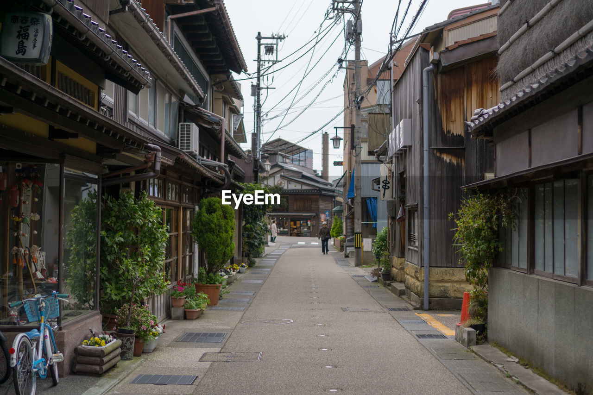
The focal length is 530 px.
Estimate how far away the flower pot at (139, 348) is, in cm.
834.4
